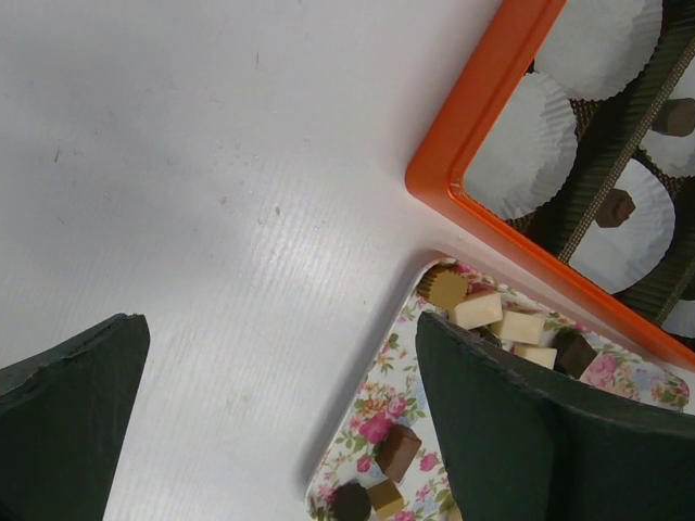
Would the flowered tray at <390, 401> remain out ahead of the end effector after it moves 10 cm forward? No.
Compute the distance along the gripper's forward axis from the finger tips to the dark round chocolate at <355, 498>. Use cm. 0.7 cm.
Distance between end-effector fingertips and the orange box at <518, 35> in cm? 24.1 cm.
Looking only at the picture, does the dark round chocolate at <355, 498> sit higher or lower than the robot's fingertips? Lower.
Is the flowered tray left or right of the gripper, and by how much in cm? 8.0 cm to the right.
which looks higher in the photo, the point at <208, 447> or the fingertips The fingertips.
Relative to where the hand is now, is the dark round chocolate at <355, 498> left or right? Right.
